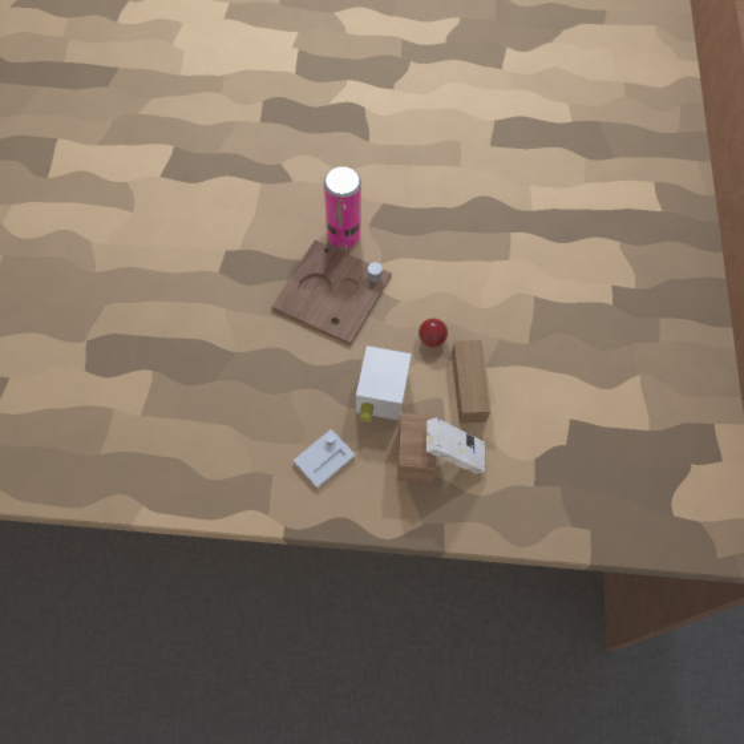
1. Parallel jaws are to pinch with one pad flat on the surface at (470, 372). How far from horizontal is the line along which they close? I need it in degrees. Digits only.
90
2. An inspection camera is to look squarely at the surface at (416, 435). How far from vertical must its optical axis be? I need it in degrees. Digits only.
0
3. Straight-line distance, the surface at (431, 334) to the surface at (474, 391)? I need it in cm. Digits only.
10
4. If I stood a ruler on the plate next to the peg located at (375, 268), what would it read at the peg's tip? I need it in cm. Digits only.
2
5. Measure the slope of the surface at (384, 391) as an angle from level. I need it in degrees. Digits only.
0
